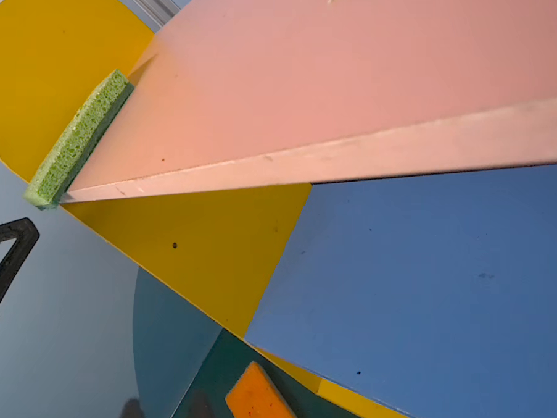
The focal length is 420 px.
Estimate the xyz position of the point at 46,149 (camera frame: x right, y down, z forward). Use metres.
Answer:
(-0.215, -0.052, 0.344)

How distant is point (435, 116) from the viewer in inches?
3.03

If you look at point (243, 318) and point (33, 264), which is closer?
point (243, 318)

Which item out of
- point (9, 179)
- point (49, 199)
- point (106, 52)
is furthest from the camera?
point (9, 179)

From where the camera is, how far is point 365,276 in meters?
0.435

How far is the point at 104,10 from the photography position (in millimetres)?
381

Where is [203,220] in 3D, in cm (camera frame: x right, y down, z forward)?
(-8.5, 1.0, 45.7)

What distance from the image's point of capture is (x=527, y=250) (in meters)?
0.357

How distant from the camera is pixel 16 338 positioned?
2.022ft

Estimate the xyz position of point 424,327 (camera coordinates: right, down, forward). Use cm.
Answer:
(10.3, 8.3, 37.0)

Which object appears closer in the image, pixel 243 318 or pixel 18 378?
pixel 243 318

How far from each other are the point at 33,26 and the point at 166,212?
0.713ft

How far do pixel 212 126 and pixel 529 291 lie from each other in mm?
277

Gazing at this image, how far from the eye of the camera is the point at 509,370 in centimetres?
32.2

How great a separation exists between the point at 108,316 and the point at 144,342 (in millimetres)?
86

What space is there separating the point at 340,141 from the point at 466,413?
285mm

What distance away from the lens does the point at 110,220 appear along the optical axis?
15.24 inches

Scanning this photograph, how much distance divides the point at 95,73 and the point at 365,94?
0.360 metres

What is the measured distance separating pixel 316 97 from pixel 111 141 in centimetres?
20.3

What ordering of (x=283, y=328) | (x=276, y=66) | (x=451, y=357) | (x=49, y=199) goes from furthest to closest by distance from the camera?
(x=283, y=328), (x=451, y=357), (x=49, y=199), (x=276, y=66)

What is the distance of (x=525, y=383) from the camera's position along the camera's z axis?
313 millimetres

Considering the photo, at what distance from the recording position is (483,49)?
0.079m

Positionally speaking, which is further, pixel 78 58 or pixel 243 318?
pixel 243 318
